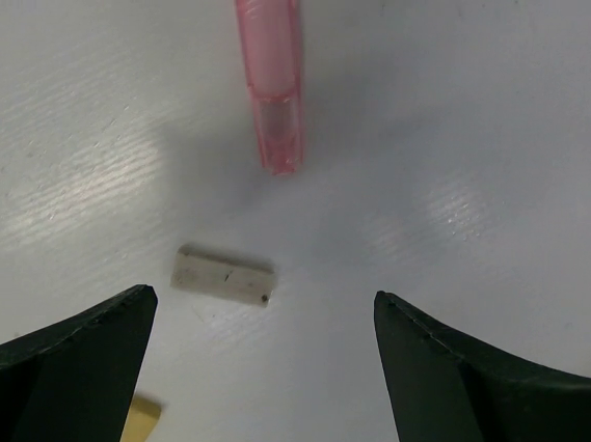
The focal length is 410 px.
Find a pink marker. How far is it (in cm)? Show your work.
Pixel: (268, 21)
Opposite edges: (248, 88), (300, 84)
Span in the image = √((300 − 248)² + (88 − 84)²) = 52 px
True span ≈ 2.4 cm
Depth = focal length × true span ÷ span in the image = 410 × 2.4 ÷ 52 = 18.9 cm
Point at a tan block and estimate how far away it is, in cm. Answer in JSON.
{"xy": [143, 417], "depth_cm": 24.1}
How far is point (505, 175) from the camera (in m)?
0.23
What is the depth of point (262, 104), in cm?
19.2
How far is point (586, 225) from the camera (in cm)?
24.1
